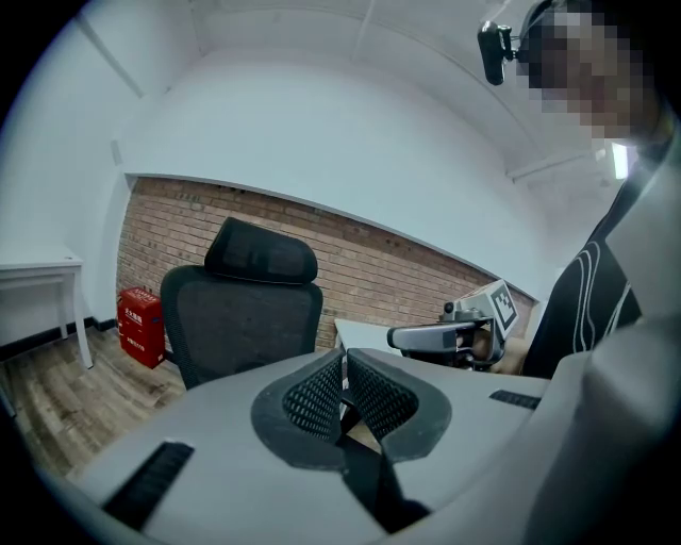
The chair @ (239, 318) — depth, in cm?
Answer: about 39.8 cm
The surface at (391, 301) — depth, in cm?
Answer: about 116.0 cm
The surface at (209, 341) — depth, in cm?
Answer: about 32.2 cm
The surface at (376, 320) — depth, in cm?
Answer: about 114.3 cm
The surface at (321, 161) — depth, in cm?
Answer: about 87.8 cm
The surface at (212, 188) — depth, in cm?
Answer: about 85.8 cm
